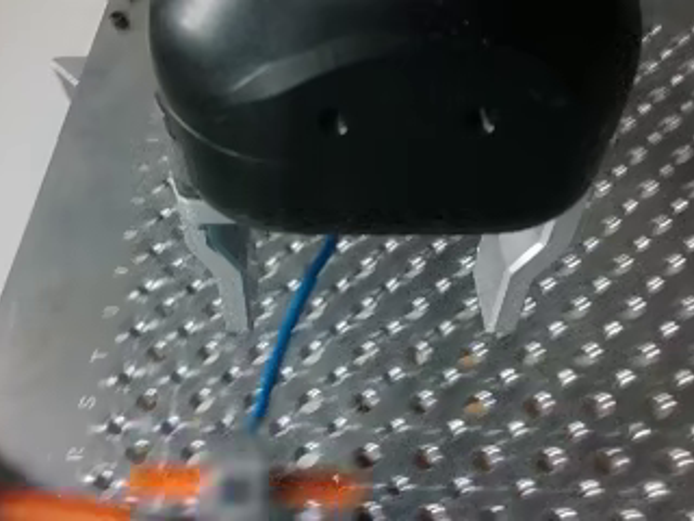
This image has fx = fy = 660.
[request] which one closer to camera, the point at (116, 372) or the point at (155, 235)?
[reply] point at (116, 372)
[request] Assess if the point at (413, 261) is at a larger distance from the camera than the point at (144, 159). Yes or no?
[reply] No
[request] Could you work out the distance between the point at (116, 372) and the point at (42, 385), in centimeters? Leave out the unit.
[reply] 2.8
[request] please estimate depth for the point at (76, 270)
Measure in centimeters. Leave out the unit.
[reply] 28.0
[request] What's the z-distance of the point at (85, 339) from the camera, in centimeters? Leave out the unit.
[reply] 25.9
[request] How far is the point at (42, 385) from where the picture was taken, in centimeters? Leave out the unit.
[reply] 24.8
